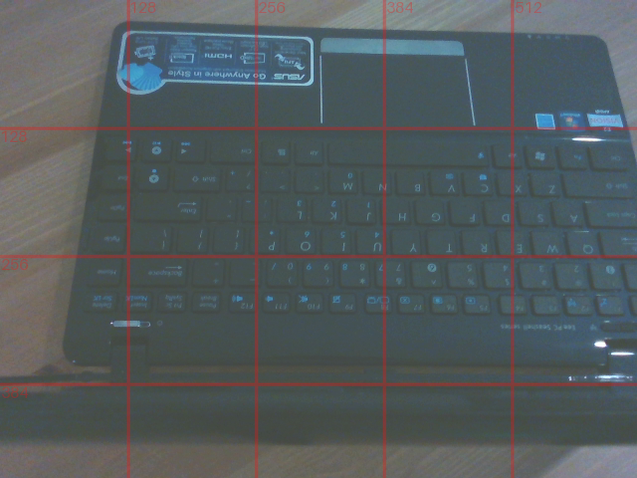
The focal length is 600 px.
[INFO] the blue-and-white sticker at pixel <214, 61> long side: 0.105 m
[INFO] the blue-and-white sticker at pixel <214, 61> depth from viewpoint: 0.331 m
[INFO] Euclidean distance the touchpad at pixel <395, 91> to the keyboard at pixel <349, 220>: 0.082 m
